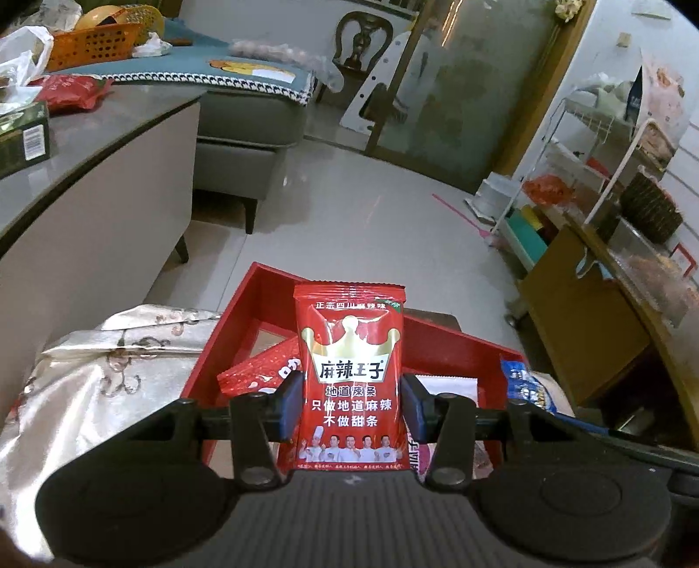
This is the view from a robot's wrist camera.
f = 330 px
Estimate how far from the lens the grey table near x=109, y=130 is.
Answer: Looks like 25.1 cm.
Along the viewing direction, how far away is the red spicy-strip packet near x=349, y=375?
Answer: I'd estimate 14.7 cm.
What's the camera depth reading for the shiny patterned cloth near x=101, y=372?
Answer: It's 20.5 cm away.
